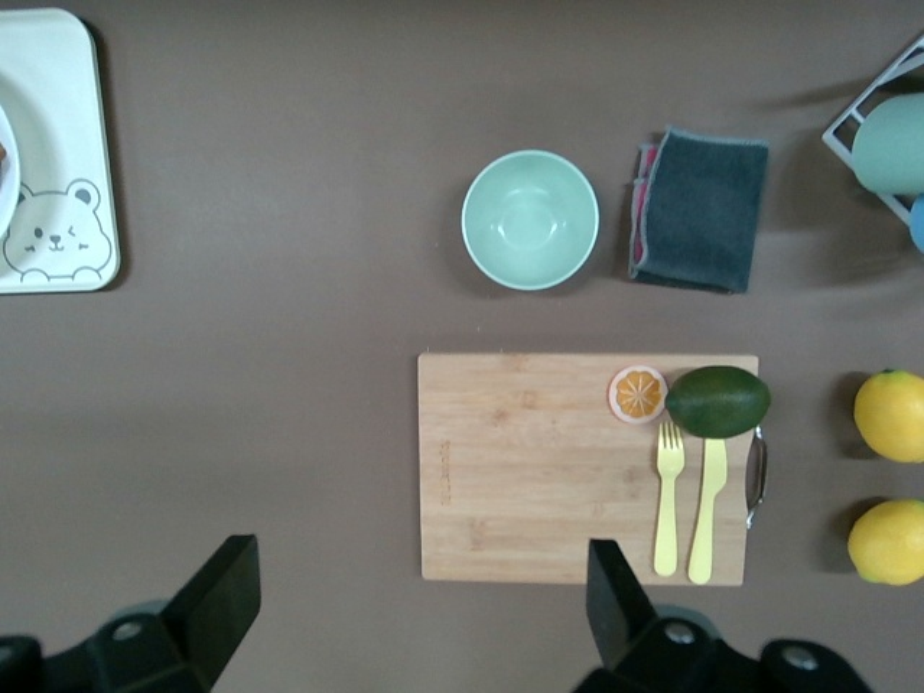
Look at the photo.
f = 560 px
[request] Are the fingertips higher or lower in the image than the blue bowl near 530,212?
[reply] lower
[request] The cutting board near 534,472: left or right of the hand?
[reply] right
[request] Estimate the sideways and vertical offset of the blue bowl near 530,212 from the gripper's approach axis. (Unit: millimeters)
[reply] right 77 and up 146
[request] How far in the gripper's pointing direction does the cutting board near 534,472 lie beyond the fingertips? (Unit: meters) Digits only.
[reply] 0.391
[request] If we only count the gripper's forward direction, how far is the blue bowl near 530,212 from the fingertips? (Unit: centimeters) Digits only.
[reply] 39.0
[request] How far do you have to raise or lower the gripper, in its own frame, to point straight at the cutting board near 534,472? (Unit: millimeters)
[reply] down 112
